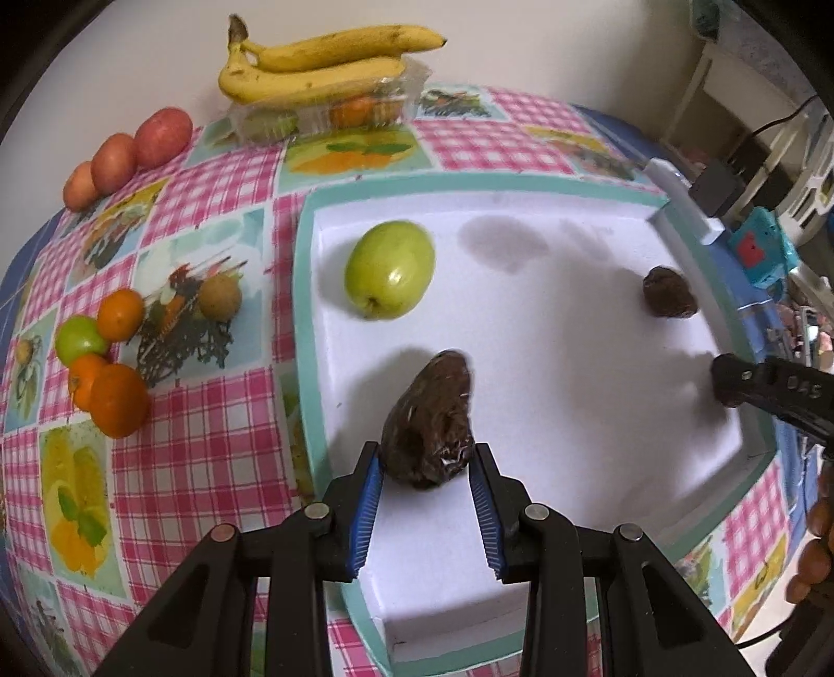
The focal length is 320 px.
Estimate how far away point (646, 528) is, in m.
0.125
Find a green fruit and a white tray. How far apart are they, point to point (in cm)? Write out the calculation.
Green fruit: at (389, 268), depth ≈ 12.5 cm
White tray: at (595, 405), depth ≈ 14.7 cm
Offset in the image plane ≈ 11.8 cm
Depth offset = 14.7 - 12.5 = 2.2 cm
Total distance = √(offset in the image plane² + depth offset²) = √(11.8² + 2.2²) = 12.0 cm
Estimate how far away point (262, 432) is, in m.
0.133
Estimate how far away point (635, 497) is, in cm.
13.1
